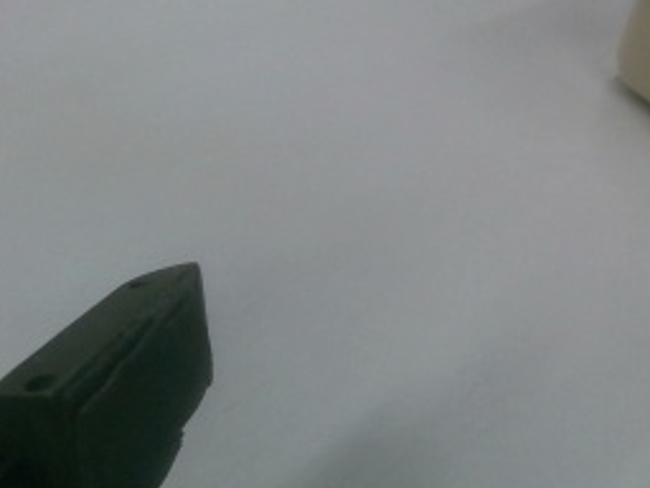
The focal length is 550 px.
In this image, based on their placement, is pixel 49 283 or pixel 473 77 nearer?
pixel 49 283

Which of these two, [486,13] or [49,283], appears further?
[486,13]

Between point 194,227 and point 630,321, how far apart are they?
148 mm

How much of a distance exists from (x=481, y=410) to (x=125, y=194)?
0.471 feet

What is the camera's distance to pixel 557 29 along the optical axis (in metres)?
0.284

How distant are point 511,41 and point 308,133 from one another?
127mm

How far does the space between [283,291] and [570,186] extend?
116 millimetres

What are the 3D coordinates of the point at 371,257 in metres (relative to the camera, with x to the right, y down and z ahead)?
(0.016, 0.005, 0.184)

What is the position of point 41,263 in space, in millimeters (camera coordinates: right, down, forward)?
(-89, 6, 189)

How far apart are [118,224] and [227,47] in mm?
118

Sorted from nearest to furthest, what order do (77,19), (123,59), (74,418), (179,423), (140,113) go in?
(74,418) → (179,423) → (140,113) → (123,59) → (77,19)

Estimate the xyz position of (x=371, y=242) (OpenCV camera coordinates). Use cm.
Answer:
(1.7, 0.0, 18.8)

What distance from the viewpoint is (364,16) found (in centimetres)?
29.4

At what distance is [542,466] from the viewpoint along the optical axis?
0.136m

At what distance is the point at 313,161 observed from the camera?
217mm

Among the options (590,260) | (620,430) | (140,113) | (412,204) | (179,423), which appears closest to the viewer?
(179,423)

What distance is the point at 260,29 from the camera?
0.285 metres

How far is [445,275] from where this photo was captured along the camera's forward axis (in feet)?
0.583

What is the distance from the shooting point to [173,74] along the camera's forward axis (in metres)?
0.259

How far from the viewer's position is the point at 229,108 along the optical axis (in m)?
0.241

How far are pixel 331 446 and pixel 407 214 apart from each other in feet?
0.286

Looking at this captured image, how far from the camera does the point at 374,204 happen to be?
0.200 m
